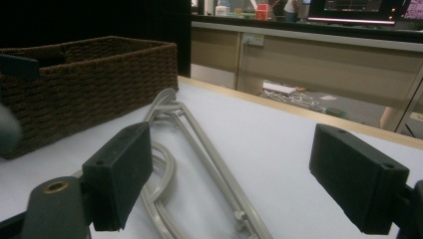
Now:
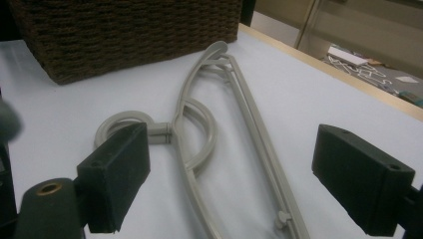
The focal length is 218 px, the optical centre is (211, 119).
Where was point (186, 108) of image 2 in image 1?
hidden
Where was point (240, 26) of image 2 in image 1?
[180, 78]
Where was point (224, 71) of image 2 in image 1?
[172, 117]
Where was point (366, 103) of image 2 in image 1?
[290, 119]
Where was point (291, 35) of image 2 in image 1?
[228, 79]
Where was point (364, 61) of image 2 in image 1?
[293, 89]
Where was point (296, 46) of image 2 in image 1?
[235, 87]
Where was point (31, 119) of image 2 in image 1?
out of view
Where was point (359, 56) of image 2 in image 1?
[288, 86]
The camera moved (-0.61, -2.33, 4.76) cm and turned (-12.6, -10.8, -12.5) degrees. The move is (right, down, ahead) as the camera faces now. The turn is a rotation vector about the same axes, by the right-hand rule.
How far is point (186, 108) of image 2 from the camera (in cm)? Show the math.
Same point in image 1: hidden, so can't triangulate
Depth ≈ 30.0 cm
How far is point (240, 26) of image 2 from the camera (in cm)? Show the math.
Same point in image 1: (180, 78)
Lens distortion: small
With the camera's turn undone = (180, 78) rotated by (12.6, 10.8, 12.5) degrees = (236, 24)
Shift in x = 236 − 240 = -4 px, too small to triangulate
Depth ≈ 61.9 cm
